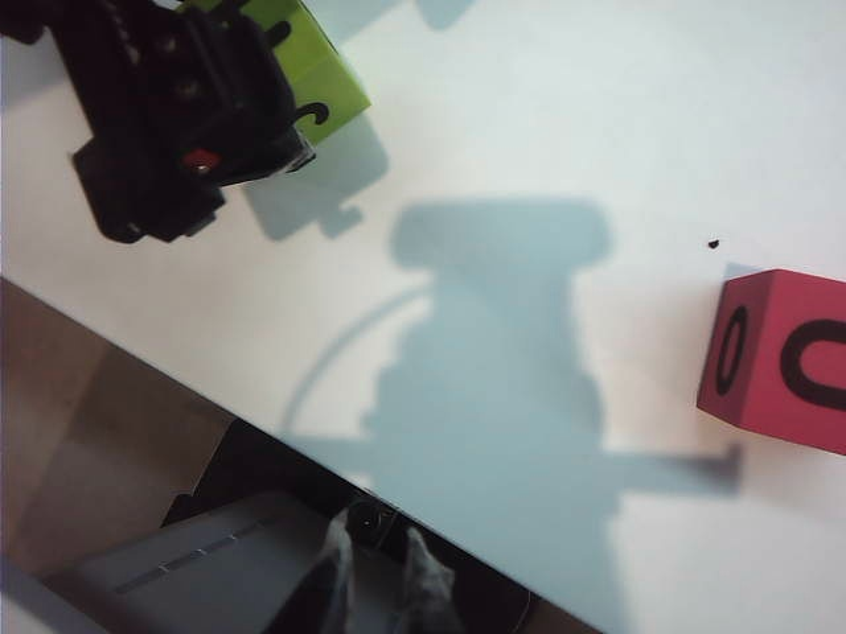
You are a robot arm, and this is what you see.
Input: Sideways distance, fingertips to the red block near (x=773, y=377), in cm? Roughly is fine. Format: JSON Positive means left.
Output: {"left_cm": -11}
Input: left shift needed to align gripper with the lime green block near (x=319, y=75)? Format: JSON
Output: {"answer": true}
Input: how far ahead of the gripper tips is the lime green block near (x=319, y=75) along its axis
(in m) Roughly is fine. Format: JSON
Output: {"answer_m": 0.18}
